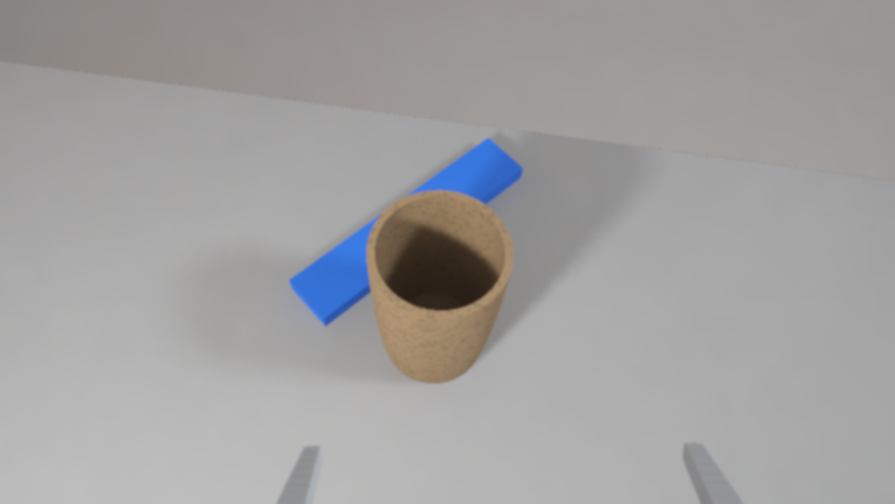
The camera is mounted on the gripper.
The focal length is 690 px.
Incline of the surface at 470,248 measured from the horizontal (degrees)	88
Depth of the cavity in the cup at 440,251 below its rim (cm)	9.9
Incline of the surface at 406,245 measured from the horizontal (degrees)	89
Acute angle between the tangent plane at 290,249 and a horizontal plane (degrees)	0
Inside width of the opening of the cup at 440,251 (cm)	6.1
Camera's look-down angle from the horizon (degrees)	61
